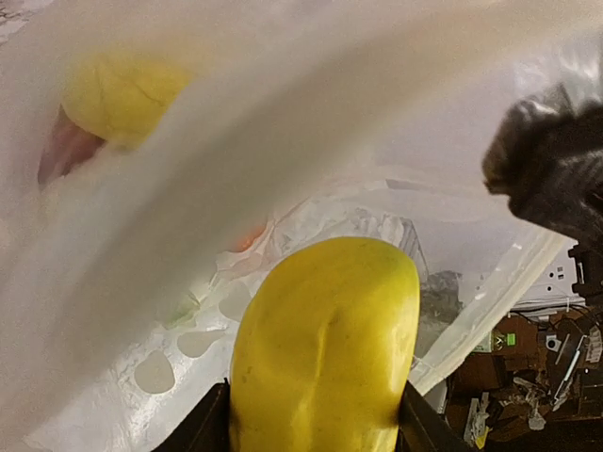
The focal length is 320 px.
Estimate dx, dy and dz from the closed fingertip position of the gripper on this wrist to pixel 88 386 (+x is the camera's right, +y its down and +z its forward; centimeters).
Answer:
(-15.8, 5.7, 7.9)

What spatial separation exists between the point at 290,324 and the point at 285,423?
0.087 feet

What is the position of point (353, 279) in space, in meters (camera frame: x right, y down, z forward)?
(0.013, 0.013, 0.086)

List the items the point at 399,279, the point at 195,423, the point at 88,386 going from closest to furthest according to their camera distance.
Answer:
1. the point at 195,423
2. the point at 399,279
3. the point at 88,386

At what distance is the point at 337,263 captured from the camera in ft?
0.292

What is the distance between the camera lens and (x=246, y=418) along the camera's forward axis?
0.247 feet

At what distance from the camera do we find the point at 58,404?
15.1cm

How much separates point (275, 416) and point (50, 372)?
0.192 metres

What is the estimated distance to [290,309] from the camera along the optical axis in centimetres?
8.4

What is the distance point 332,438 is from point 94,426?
210mm

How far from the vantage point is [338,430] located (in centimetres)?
6.9

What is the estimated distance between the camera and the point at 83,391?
0.168m

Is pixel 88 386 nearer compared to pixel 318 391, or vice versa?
pixel 318 391

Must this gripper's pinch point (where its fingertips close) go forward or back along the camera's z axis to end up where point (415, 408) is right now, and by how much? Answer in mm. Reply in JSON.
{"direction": "back", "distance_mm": 21}

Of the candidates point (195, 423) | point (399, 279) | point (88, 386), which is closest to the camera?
point (195, 423)

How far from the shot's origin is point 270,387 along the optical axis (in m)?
0.075

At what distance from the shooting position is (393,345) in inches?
3.11

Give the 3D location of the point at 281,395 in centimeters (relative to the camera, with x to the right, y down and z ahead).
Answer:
(-0.7, 4.1, 7.4)

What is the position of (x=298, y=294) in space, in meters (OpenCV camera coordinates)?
(-0.003, 0.017, 0.085)

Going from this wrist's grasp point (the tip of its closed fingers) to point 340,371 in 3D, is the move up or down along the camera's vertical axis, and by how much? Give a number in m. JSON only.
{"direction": "up", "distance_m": 0.018}

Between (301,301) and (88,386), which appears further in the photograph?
(88,386)

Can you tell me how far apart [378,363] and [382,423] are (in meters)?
0.016

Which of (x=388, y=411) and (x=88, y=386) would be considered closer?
(x=388, y=411)

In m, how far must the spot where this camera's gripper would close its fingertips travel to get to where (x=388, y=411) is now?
0.030

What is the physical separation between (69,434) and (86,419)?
0.019 meters

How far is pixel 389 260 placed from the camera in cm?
9.1

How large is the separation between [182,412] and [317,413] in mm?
216
